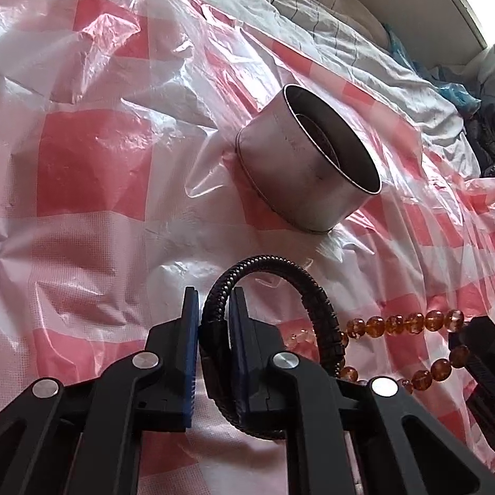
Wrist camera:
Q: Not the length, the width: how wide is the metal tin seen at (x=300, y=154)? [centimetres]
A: 8.8 cm
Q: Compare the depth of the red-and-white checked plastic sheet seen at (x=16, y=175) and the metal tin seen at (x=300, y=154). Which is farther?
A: the metal tin
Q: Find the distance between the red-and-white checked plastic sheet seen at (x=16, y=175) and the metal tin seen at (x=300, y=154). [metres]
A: 0.147 m
